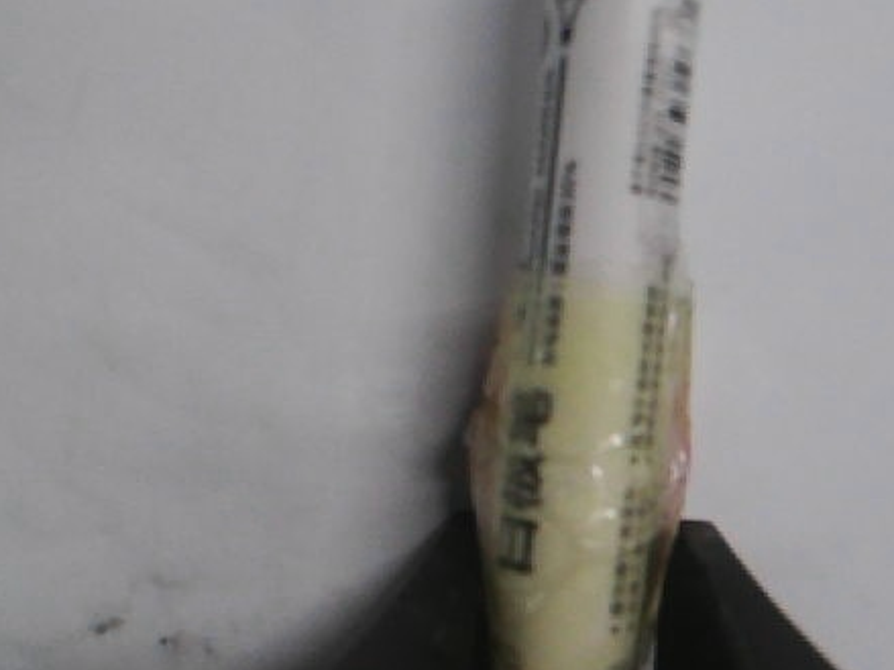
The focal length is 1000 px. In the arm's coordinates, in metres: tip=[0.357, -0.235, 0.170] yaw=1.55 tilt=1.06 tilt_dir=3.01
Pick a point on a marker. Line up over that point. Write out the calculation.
Marker: at (579, 438)
Spot straight below the gripper: (573, 597)
Gap right in the picture ~ -0.008 m
Gap up in the picture ~ 0.000 m
Picture right, in the arm's axes = (cos(yaw), sin(yaw)) = (cos(1.55), sin(1.55)) = (0.021, 1.000)
Picture up, in the arm's axes = (-sin(yaw), cos(yaw)) = (-1.000, 0.021)
Move = gap right * picture right + gap up * picture up = -0.008 * (0.021, 1.000) + 0.000 * (-1.000, 0.021) = (0.000, -0.008) m
Target = tip + move = (0.357, -0.235) + (0.000, -0.008) = (0.357, -0.243) m
Length of the move = sqrt(0.000**2 + (-0.008)**2) = 0.008 m
Lined up to begin with (within 0.02 m)? 0.008 < 0.02, so yes
